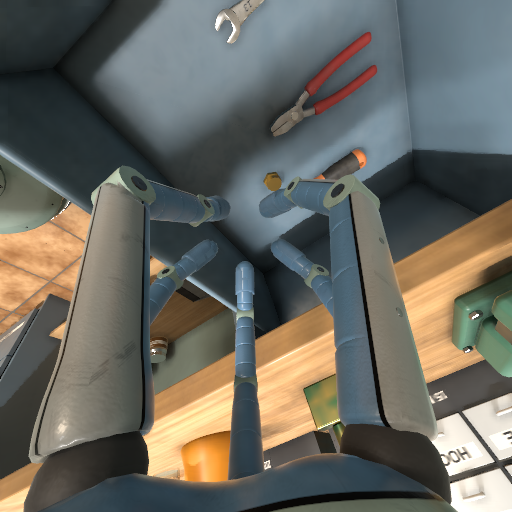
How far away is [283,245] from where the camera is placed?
6.66 inches

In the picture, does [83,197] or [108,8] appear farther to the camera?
[108,8]

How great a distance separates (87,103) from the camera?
0.963ft

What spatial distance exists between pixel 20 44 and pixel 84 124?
0.082m

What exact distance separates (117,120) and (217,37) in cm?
16.8

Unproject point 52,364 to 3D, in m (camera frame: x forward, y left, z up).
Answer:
(1.049, 0.925, -0.493)

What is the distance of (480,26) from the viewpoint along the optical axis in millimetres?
234

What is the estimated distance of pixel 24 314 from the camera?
4.129 ft

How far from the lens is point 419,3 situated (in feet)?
0.902

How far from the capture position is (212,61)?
11.73 inches

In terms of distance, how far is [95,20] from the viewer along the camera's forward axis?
0.254m

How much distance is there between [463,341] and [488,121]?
0.287 meters

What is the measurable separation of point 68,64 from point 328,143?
372mm

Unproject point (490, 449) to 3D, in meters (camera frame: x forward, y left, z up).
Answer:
(0.459, -0.467, -0.385)

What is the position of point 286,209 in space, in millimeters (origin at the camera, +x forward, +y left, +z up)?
(139, -18, 28)

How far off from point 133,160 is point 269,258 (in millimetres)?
339

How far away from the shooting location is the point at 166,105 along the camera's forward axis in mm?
317

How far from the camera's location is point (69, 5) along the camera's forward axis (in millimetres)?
190

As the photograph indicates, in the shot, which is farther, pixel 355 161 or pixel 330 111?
pixel 355 161

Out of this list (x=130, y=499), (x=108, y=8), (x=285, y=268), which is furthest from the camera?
(x=285, y=268)

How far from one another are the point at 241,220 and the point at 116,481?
1.468ft

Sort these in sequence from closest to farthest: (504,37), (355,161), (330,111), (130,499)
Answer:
(130,499)
(504,37)
(330,111)
(355,161)
